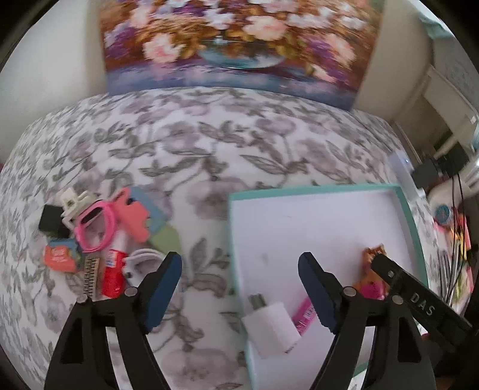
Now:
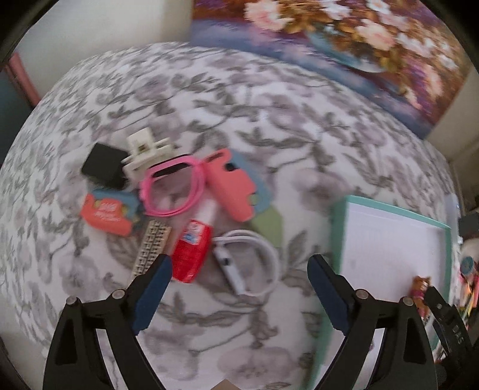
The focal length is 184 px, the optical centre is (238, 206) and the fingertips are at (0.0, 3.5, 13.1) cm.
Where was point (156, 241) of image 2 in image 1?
[91, 271]
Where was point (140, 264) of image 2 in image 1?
[85, 290]
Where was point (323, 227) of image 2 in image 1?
[222, 230]
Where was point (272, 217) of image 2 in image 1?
[169, 233]
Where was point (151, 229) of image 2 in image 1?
[87, 262]
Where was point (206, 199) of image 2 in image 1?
[117, 231]
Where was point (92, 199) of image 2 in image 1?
[49, 248]
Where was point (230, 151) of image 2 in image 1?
[131, 188]
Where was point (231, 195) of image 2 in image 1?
[131, 224]
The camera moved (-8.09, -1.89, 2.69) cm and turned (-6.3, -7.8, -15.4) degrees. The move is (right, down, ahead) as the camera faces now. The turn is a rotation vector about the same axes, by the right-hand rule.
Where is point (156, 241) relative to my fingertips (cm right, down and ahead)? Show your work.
Same point in image 1: (91, 271)
Lens distortion: too large to triangulate
Depth by eye ≈ 14.5 cm
Right of the camera ≈ -7.1 cm
Down from the camera ≈ 3.0 cm
Offset = (right, down, depth) - fingertips = (-7.1, 3.0, 14.5) - (0.0, 3.5, 13.1) = (-7.1, -0.5, 1.4) cm
Between the fingers? no
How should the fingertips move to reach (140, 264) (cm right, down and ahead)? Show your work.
Same point in image 1: (85, 290)
Lens distortion: too large to triangulate
Depth by eye ≈ 13.7 cm
Right of the camera ≈ -8.5 cm
Down from the camera ≈ 5.0 cm
Offset = (right, down, depth) - fingertips = (-8.5, 5.0, 13.7) - (0.0, 3.5, 13.1) = (-8.5, 1.5, 0.6) cm
Between the fingers? no
